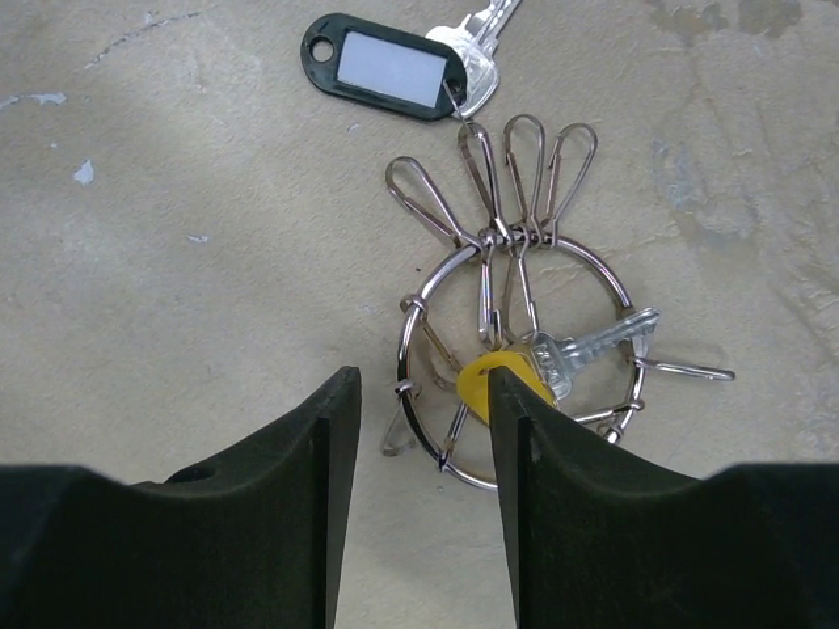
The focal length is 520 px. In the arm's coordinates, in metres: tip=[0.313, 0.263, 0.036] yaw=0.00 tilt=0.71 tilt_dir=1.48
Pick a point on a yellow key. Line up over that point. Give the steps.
Yellow key: at (473, 380)
Going straight down, the gripper lands at: (419, 355)
Offset right in the image ≈ 0.015 m
Offset up in the image ≈ -0.002 m
Image right, in the arm's axes = (cos(yaw), sin(yaw)) = (cos(0.00), sin(0.00)) = (1.000, 0.000)
Image up, in the arm's axes = (-sin(yaw), cos(yaw)) = (0.000, 1.000)
Move = offset right * image right + offset up * image up = 0.015 * (1.000, 0.000) + (-0.002) * (0.000, 1.000) = (0.015, -0.002) m
New position = tip + move = (0.313, 0.263) + (0.015, -0.002) = (0.328, 0.261) m
Distance to move = sqrt(0.015^2 + (-0.002)^2) = 0.015 m
Lined up before the move (within 0.02 m)? 0.015 < 0.02, so yes
